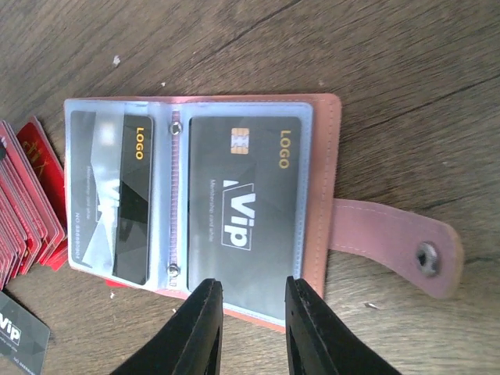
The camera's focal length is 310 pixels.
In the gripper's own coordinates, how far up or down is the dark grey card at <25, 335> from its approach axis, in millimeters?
130 millimeters down.
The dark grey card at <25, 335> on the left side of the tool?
Yes.
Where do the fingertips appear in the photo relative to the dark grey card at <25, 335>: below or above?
Above.
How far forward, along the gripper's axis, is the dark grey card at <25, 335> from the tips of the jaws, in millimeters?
88 millimeters.
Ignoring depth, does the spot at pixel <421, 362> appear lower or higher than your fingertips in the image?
Lower.
